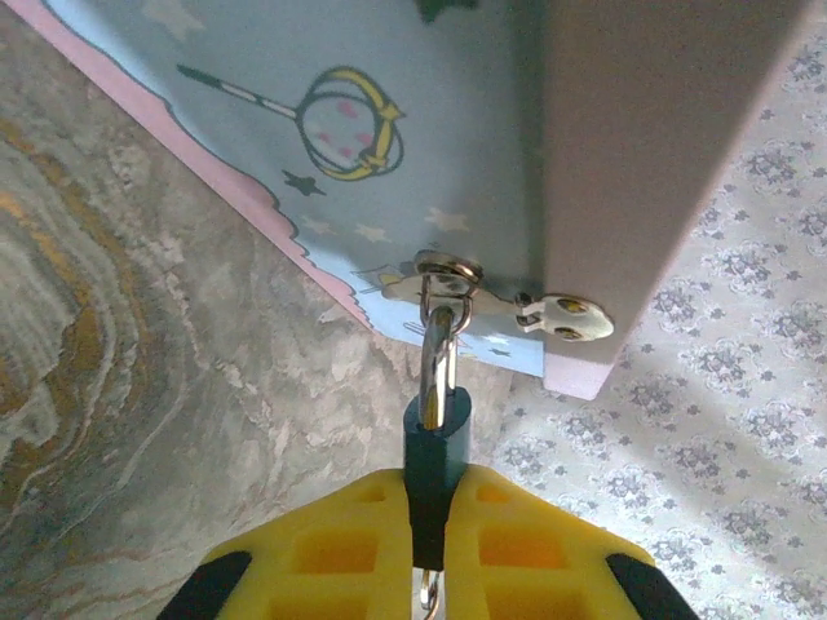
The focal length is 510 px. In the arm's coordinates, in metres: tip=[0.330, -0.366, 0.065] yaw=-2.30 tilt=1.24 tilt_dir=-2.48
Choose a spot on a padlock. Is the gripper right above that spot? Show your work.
Padlock: pixel (434, 454)
Going straight down, the gripper lands at: (216, 435)
Offset right in the picture ≈ -0.003 m
Offset up in the picture ≈ 0.018 m, after correcting for the viewing angle (in raw pixels, the point is below the landing spot)
Picture right, in the arm's axes = (cos(yaw), sin(yaw)) = (cos(-2.30), sin(-2.30)) = (-0.666, -0.746)
Picture up, in the arm's axes = (-sin(yaw), cos(yaw)) = (0.746, -0.666)
Move = offset right × picture right + offset up × picture up = -0.003 × (-0.666, -0.746) + 0.018 × (0.746, -0.666) = (0.015, -0.010) m
Target = tip + move = (0.330, -0.366) + (0.015, -0.010) = (0.345, -0.376) m
Distance to move = √(0.015² + (-0.010)²) = 0.018 m
Lined up (within 0.02 m)? 0.018 < 0.02, so yes
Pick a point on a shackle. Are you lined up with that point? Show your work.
Shackle: pixel (439, 355)
Going straight down, the gripper lands at: (216, 435)
Offset right in the picture ≈ 0.007 m
Offset up in the picture ≈ 0.029 m
Picture right, in the arm's axes = (cos(yaw), sin(yaw)) = (cos(-2.30), sin(-2.30)) = (-0.666, -0.746)
Picture up, in the arm's axes = (-sin(yaw), cos(yaw)) = (0.746, -0.666)
Move = offset right × picture right + offset up × picture up = 0.007 × (-0.666, -0.746) + 0.029 × (0.746, -0.666) = (0.017, -0.025) m
Target = tip + move = (0.330, -0.366) + (0.017, -0.025) = (0.347, -0.391) m
Distance to move = √(0.017² + (-0.025)²) = 0.030 m
Lined up (within 0.02 m)? 0.030 ≥ 0.02, so no
